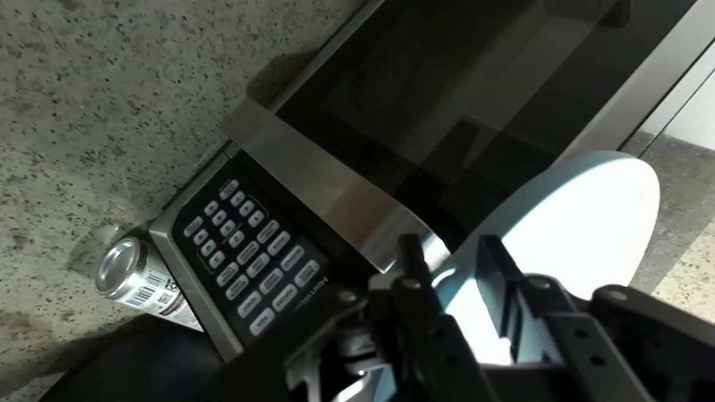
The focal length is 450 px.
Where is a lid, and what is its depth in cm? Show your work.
Position in the image: (123, 256)
Edges: (108, 298), (128, 237)
Apparent span = sqrt((128 - 108)^2 + (298 - 237)^2) = 64 px
Physical span ≈ 5.0 cm
Distance from the camera = focal length * physical span / apparent span = 450 * 5.0 / 64 = 35.2 cm
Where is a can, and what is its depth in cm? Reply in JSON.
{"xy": [134, 281], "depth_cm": 35.4}
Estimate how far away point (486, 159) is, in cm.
25.6
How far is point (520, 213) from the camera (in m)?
0.178
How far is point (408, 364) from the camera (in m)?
0.093
